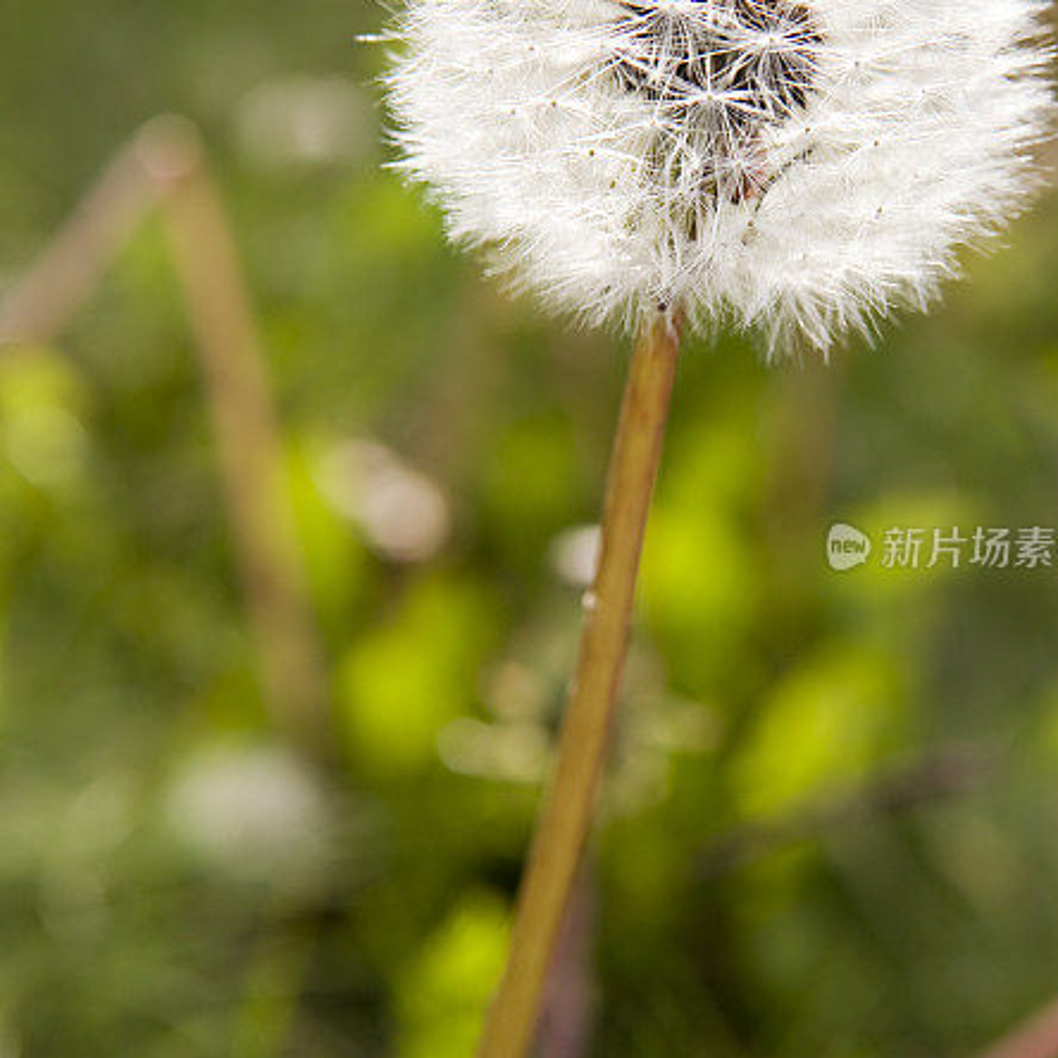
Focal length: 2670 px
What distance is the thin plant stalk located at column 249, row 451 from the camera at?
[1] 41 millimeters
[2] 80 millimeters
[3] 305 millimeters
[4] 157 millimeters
3
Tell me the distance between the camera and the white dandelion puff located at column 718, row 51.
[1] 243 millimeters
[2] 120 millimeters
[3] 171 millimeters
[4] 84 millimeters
3
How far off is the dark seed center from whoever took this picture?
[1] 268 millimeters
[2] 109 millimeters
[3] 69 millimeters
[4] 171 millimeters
4
